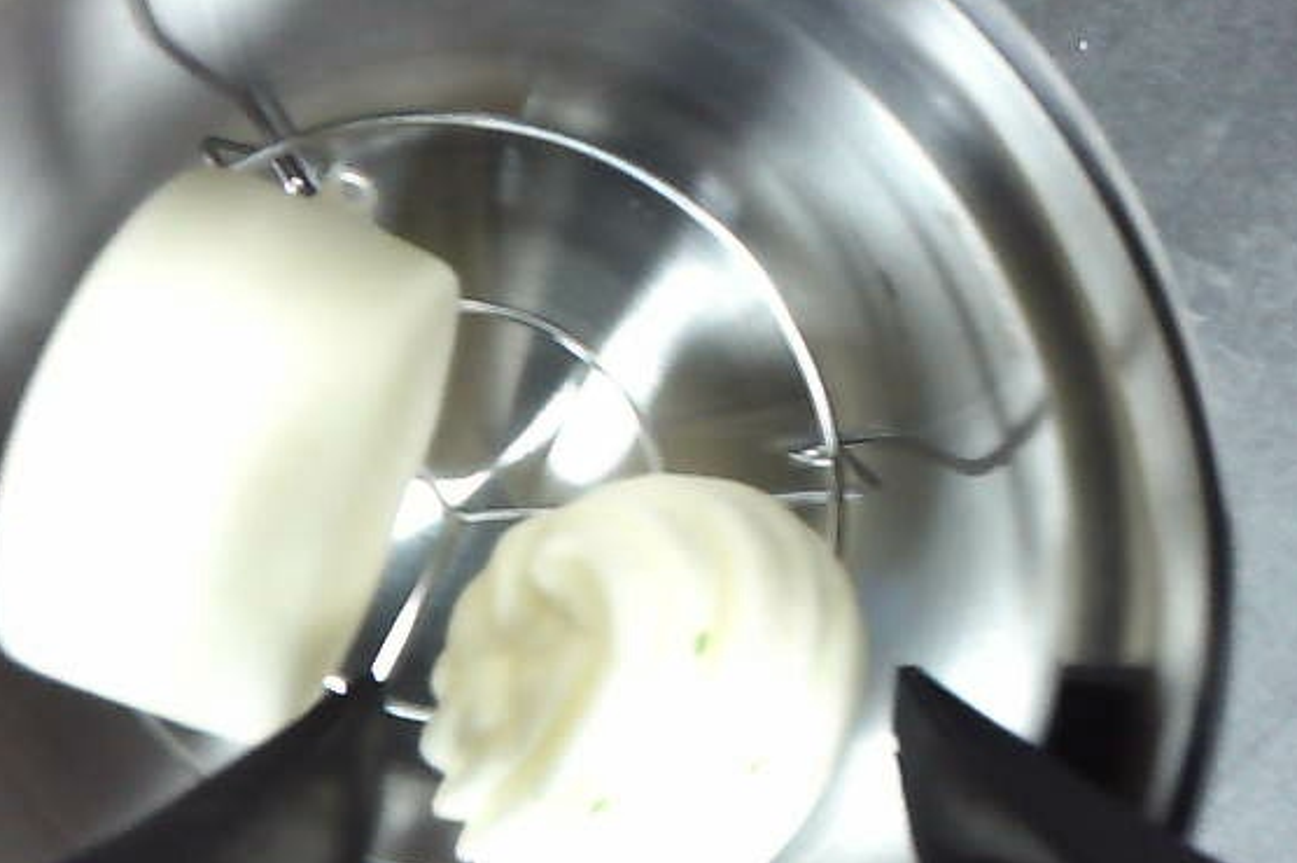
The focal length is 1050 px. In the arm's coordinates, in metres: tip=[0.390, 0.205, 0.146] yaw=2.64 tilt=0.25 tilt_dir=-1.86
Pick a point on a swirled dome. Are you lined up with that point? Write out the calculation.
Swirled dome: at (645, 691)
Where the gripper would land: (647, 706)
Gap right in the picture: about 0.000 m
Gap up in the picture: about 0.004 m
Picture right, in the arm's axes = (cos(yaw), sin(yaw)) = (cos(2.64), sin(2.64)) = (-0.877, 0.481)
Picture up, in the arm's axes = (-sin(yaw), cos(yaw)) = (-0.481, -0.877)
Move = gap right * picture right + gap up * picture up = 0.000 * (-0.877, 0.481) + 0.004 * (-0.481, -0.877) = (-0.002, -0.004) m
New position = tip + move = (0.390, 0.205) + (-0.002, -0.004) = (0.388, 0.201) m
Length of the move = sqrt((-0.002)^2 + (-0.004)^2) = 0.004 m
Lined up (within 0.02 m)? 0.004 < 0.02, so yes
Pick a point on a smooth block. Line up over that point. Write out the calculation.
Smooth block: at (213, 472)
Where the gripper would land: (647, 706)
Gap right in the picture: about -0.041 m
Gap up in the picture: about 0.029 m
Picture right, in the arm's axes = (cos(yaw), sin(yaw)) = (cos(2.64), sin(2.64)) = (-0.877, 0.481)
Picture up, in the arm's axes = (-sin(yaw), cos(yaw)) = (-0.481, -0.877)
Move = gap right * picture right + gap up * picture up = -0.041 * (-0.877, 0.481) + 0.029 * (-0.481, -0.877) = (0.022, -0.045) m
New position = tip + move = (0.390, 0.205) + (0.022, -0.045) = (0.412, 0.160) m
Length of the move = sqrt(0.022^2 + (-0.045)^2) = 0.050 m
Already lined up (within 0.02 m)? 0.050 >= 0.02, so no
